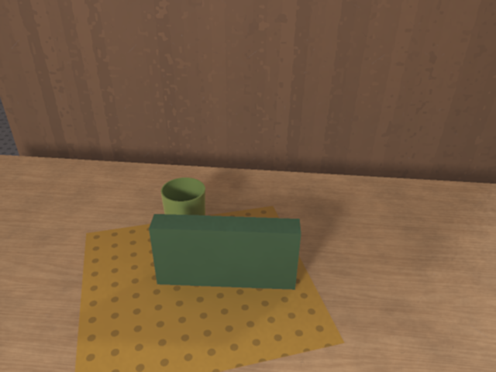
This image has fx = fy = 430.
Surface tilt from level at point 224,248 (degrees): 90 deg
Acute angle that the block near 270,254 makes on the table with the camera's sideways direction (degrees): 2 deg
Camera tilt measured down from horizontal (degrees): 34 deg
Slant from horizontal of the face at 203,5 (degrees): 90 deg
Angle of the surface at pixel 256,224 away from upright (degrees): 90 deg
